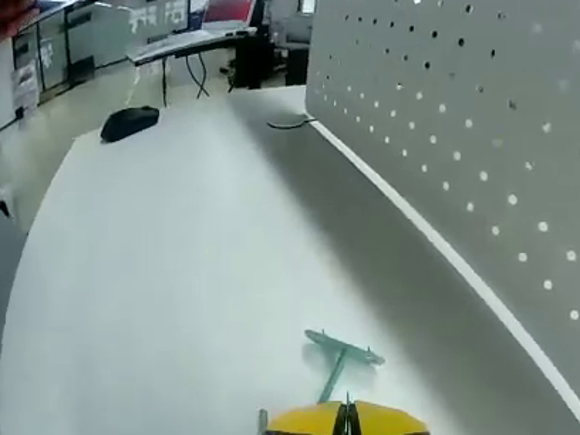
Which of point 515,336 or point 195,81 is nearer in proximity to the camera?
point 515,336

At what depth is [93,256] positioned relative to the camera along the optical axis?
214 millimetres

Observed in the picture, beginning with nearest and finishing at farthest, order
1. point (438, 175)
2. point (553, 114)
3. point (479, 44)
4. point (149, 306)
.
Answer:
1. point (553, 114)
2. point (479, 44)
3. point (149, 306)
4. point (438, 175)

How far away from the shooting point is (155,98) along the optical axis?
3295mm

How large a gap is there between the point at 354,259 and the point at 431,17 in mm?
188

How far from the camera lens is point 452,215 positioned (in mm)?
195

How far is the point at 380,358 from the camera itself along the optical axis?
0.455ft

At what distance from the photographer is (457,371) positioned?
0.135 meters

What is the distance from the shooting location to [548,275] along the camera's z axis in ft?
0.402

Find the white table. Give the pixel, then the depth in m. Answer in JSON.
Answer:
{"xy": [152, 296], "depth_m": 0.184}

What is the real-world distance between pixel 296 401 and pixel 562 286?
0.162 m

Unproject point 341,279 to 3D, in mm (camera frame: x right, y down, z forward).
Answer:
(34, 41, 193)

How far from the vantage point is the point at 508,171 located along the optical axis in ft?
0.465

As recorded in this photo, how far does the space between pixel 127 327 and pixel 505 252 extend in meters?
0.248

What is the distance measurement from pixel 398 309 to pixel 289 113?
34.4cm

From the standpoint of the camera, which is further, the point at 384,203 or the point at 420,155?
the point at 384,203

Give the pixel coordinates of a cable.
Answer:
(296, 125)

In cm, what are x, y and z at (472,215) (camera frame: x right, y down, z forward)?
(12.2, -0.5, 17.6)

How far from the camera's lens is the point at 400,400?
0.417 ft

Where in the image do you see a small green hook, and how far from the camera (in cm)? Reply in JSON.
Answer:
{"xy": [340, 356], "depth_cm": 14.2}
